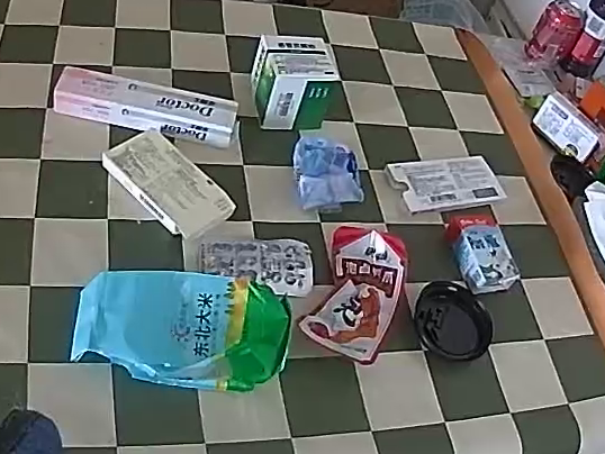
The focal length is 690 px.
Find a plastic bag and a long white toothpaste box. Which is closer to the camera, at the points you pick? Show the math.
Plastic bag: at (181, 329), depth ≈ 58.0 cm
Long white toothpaste box: at (88, 96), depth ≈ 73.3 cm
Compare the depths: 58.0 < 73.3
Closer: plastic bag
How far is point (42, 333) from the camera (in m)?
0.565
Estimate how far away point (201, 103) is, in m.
0.769
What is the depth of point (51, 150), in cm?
69.5
